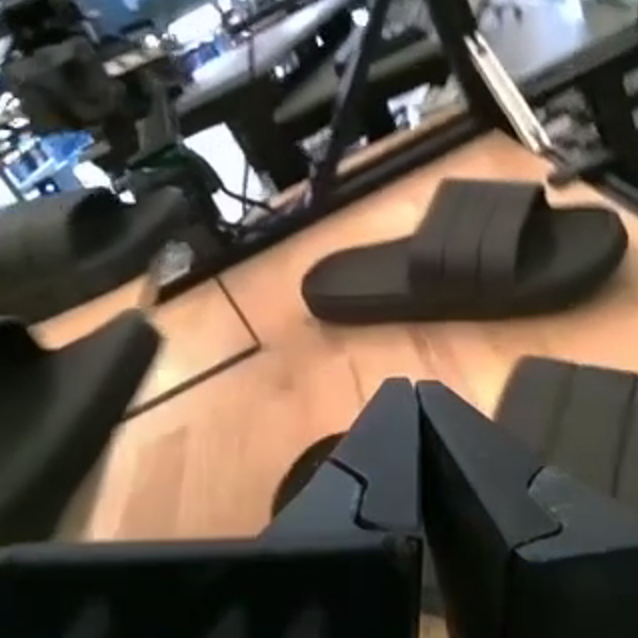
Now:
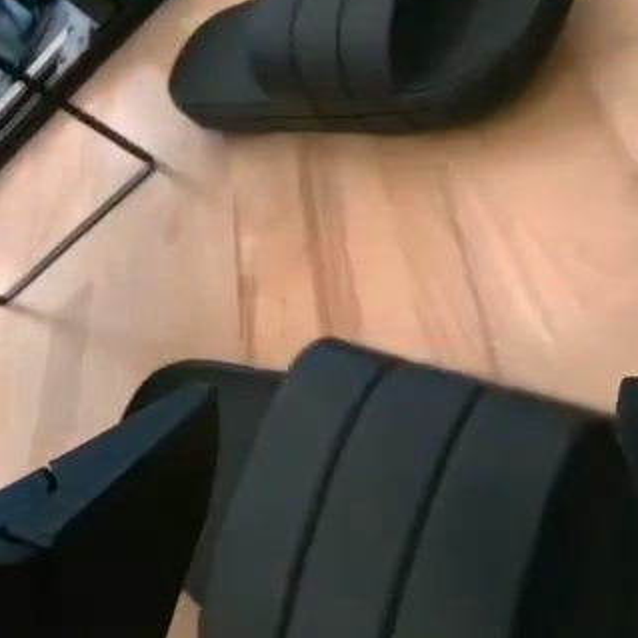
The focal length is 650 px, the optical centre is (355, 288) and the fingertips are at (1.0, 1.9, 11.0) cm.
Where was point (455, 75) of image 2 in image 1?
[555, 278]
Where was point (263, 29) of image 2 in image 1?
[423, 246]
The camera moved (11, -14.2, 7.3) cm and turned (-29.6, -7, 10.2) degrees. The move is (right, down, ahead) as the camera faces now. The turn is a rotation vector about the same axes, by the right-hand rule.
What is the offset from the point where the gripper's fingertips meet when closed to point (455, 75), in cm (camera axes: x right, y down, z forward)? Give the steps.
In image 1: (555, 278)
Lens distortion: small
Without the rotation = (555, 278) rotated by (29.6, 7, -10.2) degrees = (652, -161)
Parallax in y = -161 - 75 = -236 px
Pixels from centre = -161 - 288 = -449 px
Depth = (focal length × move down - pixels from centre × move ahead) / parallax = (650 × (-14.2) - (-449) × 7.3) / (-236) = (-9230 - (-3277.7)) / (-236) = -5952.3 / (-236) = 25.2 cm
Right of the camera = (x - centre x) × depth / focal length = (455 - 355) × 25.2 / 650 = 3.9 cm
Down from the camera = (y - centre y) × depth / focal length = (75 - 288) × 25.2 / 650 = -8.3 cm
Offset = (right, down, depth) - fingertips = (3.9, -8.3, 25.2) - (1.0, 1.9, 11.0) = (2.9, -10.2, 14.2) cm
Would closing now pinch that exact spot? no
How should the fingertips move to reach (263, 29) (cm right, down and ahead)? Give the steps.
In image 1: (423, 246)
Lens distortion: small
Without the rotation = (423, 246) rotated by (29.6, 7, -10.2) degrees = (483, -167)
Parallax in x = 483 - 263 = 220 px
Pixels from centre = 483 - 355 = 128 px
Depth = (focal length × move right - pixels from centre × move ahead) / parallax = (650 × 11 - 128 × 7.3) / 220 = (7150 - 934.4) / 220 = 6215.6 / 220 = 28.3 cm
Right of the camera = (x - centre x) × depth / focal length = (263 - 355) × 28.3 / 650 = -4.0 cm
Down from the camera = (y - centre y) × depth / focal length = (29 - 288) × 28.3 / 650 = -11.3 cm
Offset = (right, down, depth) - fingertips = (-4.0, -11.3, 28.3) - (1.0, 1.9, 11.0) = (-5.0, -13.2, 17.3) cm
Would closing now pinch that exact spot? no
